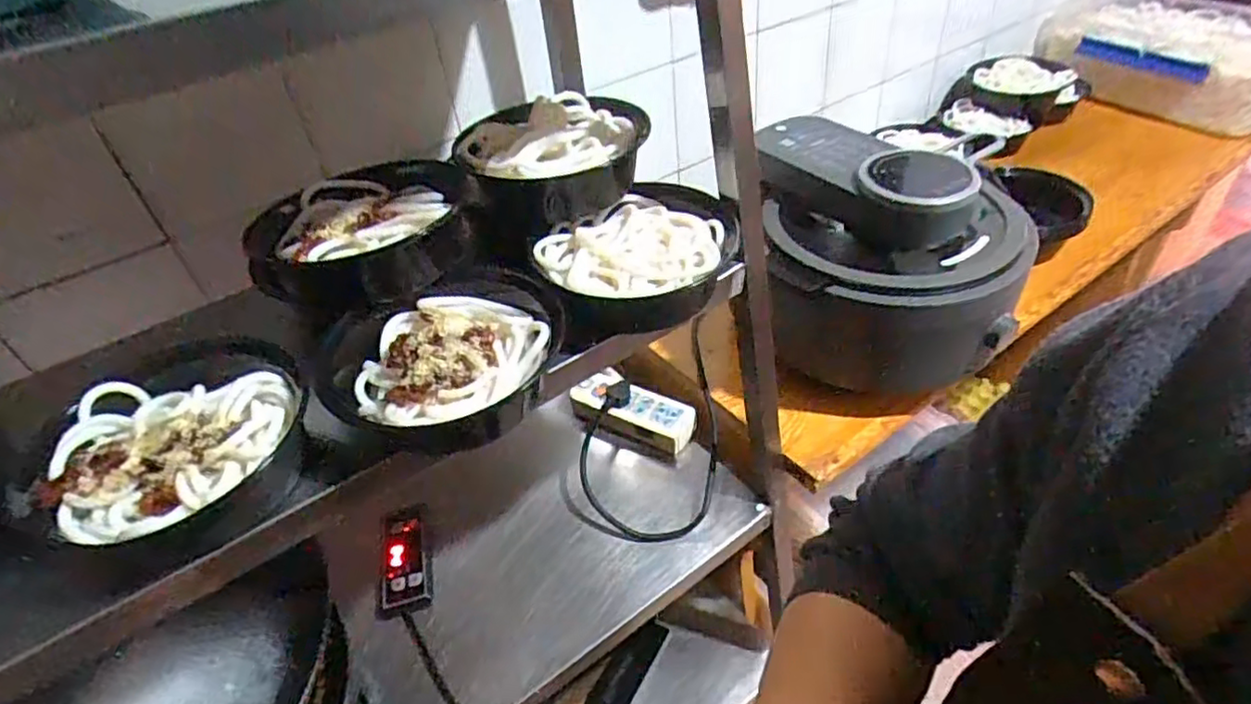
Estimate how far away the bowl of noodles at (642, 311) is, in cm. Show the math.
Edge pixels: (568, 347), (721, 198)
Physical size: about 17.3 cm
Apparent size = sqrt((721 - 568)^2 + (347 - 198)^2) = 214 px
Focal length: about 660 px
Depth = focal length * physical size / apparent size = 660 * 17.3 / 214 = 53.4 cm
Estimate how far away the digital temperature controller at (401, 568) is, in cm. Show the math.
Edge pixels: (405, 508), (405, 612)
Physical size: about 11.5 cm
Apparent size = 612 - 508 = 104 px
Depth = focal length * physical size / apparent size = 660 * 11.5 / 104 = 73.0 cm
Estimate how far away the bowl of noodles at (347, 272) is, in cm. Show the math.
Edge pixels: (248, 274), (467, 217)
Physical size: about 17.7 cm
Apparent size = sqrt((467 - 248)^2 + (274 - 217)^2) = 226 px
Depth = focal length * physical size / apparent size = 660 * 17.7 / 226 = 51.7 cm
